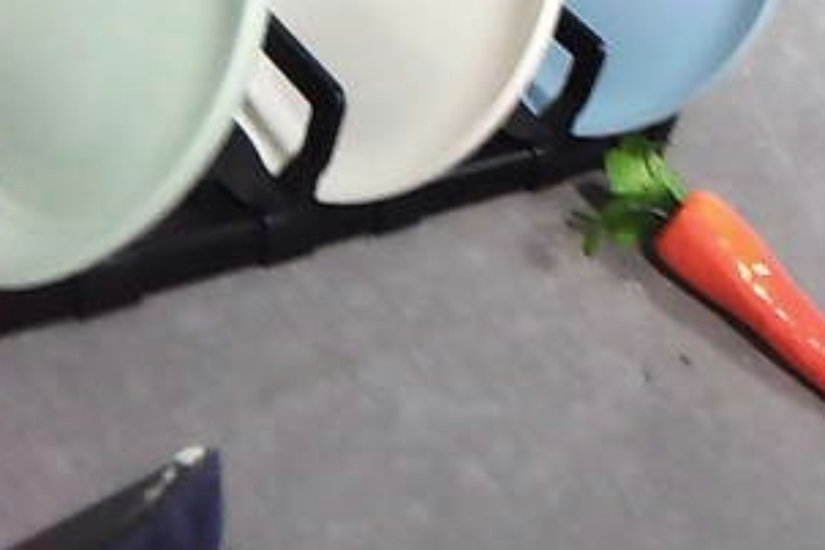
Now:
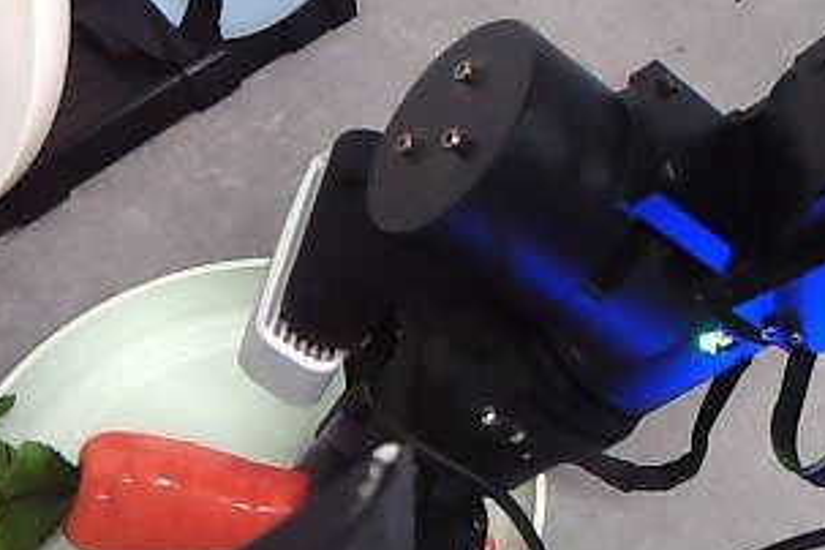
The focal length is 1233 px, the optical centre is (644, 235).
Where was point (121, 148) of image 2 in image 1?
[468, 196]
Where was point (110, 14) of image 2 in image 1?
hidden
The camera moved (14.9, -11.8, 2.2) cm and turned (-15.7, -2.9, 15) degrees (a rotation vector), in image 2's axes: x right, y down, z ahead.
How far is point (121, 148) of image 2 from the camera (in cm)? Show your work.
Match in image 1: (468, 196)
Lens distortion: small
Without the rotation = (468, 196) rotated by (15.7, 2.9, -15) degrees = (475, -107)
Shift in x = 475 − 121 = 354 px
Pixels from centre = 475 − 644 = -169 px
Depth = (focal length × move right − pixels from centre × move ahead) / shift = (1233 × 14.9 − (-169) × 2.2) / 354 = (18371.7 − (-371.8)) / 354 = 18743.5 / 354 = 52.9 cm
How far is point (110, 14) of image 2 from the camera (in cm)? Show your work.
Match in image 1: hidden, so can't triangulate
Estimated depth ≈ 55.7 cm
